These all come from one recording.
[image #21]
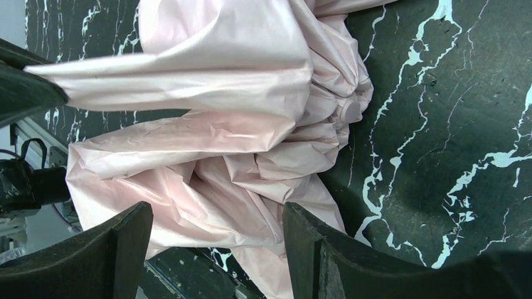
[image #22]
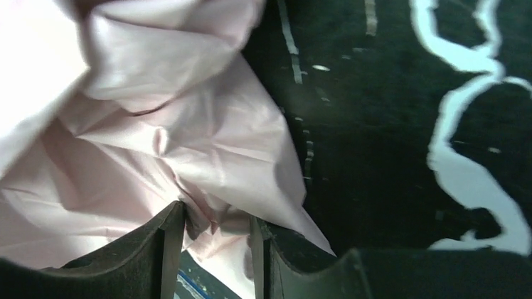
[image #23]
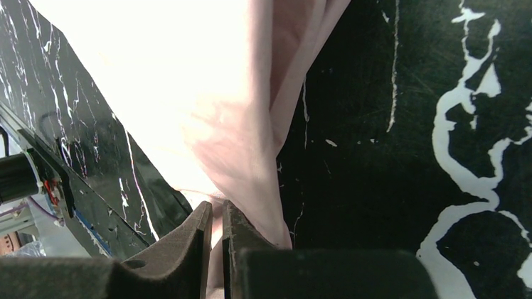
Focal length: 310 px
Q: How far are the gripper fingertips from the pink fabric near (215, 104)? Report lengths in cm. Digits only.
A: 5.1
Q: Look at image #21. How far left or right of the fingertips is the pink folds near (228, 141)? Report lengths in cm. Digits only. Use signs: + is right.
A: 0.7
